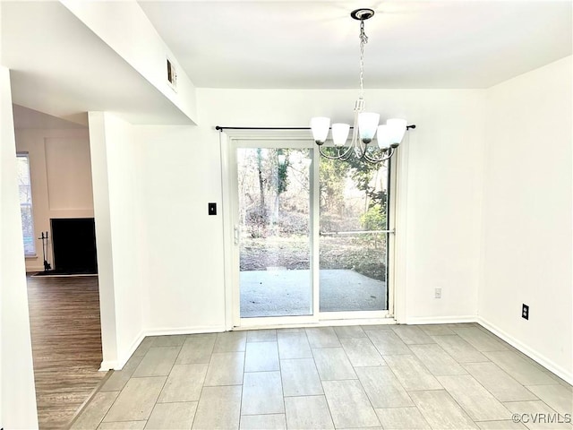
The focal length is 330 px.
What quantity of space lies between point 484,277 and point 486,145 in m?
1.32

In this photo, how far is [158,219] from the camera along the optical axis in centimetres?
319

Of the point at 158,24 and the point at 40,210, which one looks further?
the point at 40,210

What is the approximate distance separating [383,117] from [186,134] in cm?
191

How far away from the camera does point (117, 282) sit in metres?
2.71

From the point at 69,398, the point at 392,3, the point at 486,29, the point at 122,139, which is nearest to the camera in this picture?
the point at 392,3

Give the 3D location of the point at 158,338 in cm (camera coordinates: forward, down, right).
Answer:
(322, 120, -124)

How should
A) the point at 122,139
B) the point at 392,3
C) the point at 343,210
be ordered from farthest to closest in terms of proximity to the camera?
the point at 343,210
the point at 122,139
the point at 392,3

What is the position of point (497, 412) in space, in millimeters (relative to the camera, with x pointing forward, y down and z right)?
(2102, 1252, 1337)

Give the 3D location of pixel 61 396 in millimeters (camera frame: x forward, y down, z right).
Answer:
(2344, 1282, -1592)

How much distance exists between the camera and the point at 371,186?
3451mm

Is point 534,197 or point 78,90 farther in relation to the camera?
point 534,197

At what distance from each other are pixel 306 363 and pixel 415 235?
167 cm

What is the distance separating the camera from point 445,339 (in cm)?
313

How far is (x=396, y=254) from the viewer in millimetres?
3455

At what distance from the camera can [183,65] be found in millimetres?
2506

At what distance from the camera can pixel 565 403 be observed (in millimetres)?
2176

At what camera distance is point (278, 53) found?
2277mm

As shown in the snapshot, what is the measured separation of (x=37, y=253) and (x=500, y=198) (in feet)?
22.5

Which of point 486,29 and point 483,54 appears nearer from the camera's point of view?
point 486,29

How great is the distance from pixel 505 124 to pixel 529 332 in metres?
1.84

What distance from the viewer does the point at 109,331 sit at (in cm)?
267

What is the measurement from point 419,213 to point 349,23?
2.09 m
